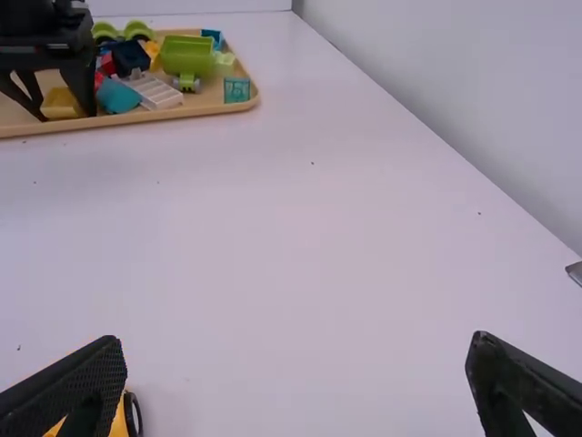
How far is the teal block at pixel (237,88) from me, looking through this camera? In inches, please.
17.6 inches
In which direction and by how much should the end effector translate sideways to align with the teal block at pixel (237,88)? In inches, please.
left by 2.8 inches
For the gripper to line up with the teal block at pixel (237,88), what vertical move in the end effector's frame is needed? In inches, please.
up by 1.1 inches
